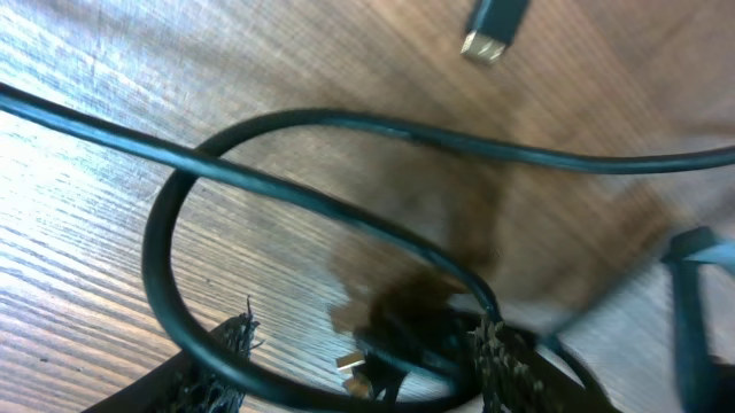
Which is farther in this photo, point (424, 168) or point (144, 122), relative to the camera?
point (424, 168)

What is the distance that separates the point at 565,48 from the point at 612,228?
0.087m

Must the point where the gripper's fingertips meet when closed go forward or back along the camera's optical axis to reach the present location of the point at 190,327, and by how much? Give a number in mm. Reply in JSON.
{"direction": "back", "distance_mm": 24}

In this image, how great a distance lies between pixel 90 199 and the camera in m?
0.121

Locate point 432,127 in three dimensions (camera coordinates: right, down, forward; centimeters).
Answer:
(2.2, -2.7, 12.8)

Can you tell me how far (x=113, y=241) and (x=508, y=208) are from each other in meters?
0.148

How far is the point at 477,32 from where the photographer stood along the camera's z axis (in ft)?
0.383

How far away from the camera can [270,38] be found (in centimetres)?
10.8

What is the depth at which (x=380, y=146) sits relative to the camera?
129 millimetres

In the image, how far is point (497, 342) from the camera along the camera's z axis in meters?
0.084

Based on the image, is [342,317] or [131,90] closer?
[131,90]

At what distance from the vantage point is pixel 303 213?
0.136 metres

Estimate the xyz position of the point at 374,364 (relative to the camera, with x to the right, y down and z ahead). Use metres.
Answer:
(0.003, 0.071, 0.169)

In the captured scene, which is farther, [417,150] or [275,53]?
[417,150]

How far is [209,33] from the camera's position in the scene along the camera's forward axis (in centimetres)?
10.5

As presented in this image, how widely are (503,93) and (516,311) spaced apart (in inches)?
4.19

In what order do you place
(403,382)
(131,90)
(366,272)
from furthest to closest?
1. (403,382)
2. (366,272)
3. (131,90)

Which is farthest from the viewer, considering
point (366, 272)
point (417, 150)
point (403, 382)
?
point (403, 382)

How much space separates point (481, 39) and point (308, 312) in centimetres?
12.3

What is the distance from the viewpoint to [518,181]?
145mm

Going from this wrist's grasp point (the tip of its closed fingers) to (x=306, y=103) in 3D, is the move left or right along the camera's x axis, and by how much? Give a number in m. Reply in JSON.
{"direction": "left", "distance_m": 0.019}

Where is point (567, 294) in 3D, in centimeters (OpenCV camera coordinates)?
(9.7, 4.2, 18.0)

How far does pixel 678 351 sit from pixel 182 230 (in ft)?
0.674

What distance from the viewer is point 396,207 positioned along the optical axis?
141mm

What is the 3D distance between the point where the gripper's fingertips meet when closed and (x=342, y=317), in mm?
70

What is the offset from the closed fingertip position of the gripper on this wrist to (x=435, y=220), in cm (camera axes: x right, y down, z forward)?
(2.7, -2.8, 5.2)
